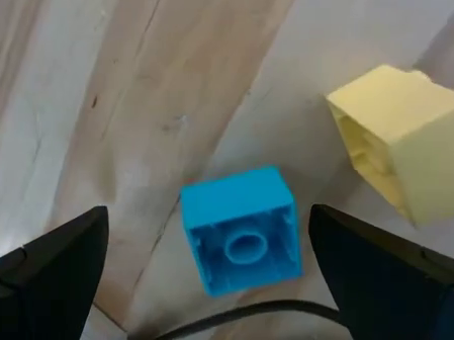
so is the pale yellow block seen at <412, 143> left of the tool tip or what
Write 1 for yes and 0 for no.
0

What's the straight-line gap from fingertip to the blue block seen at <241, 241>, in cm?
about 1.4 cm

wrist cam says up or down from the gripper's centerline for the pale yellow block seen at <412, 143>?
up

